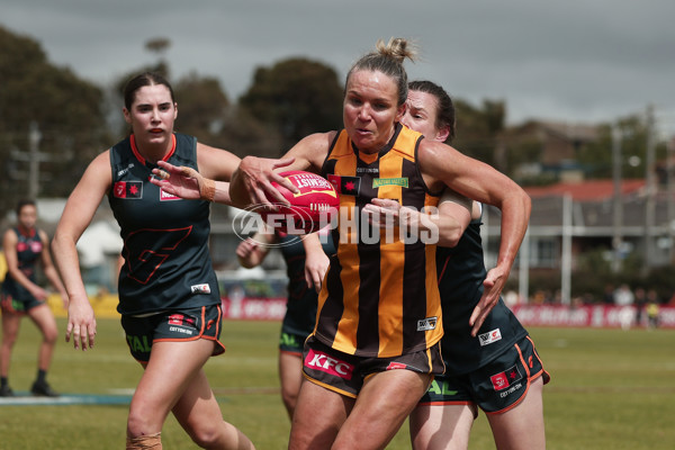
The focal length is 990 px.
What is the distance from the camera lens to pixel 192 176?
224 inches

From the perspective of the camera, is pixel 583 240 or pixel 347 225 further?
pixel 583 240

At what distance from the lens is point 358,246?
5.14 metres

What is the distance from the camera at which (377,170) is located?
5125mm

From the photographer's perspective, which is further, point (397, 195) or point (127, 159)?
point (127, 159)

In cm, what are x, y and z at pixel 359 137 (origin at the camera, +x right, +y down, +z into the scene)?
(11, -45, 507)

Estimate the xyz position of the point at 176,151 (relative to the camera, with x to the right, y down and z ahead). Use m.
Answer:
(-1.07, -0.49, 6.59)

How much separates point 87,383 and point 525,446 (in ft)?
35.4

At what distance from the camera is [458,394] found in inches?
228

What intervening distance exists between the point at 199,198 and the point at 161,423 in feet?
4.53

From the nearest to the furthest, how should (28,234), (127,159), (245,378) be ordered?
1. (127,159)
2. (28,234)
3. (245,378)

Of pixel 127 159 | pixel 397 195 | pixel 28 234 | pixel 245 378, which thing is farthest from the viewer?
pixel 245 378

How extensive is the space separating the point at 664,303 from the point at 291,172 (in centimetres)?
5244

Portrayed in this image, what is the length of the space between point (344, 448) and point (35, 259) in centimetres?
970

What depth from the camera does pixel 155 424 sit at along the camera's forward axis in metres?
5.91

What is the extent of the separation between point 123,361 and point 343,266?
15.4 metres

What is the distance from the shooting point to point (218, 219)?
2953 inches

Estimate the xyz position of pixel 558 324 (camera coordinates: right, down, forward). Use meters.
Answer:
(10.70, 4.82, 48.12)

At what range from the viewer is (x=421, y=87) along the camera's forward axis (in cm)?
582

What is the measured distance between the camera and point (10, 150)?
7362 cm

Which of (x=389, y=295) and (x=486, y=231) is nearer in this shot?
(x=389, y=295)

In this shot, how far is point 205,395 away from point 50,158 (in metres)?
71.2

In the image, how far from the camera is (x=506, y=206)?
16.4 feet
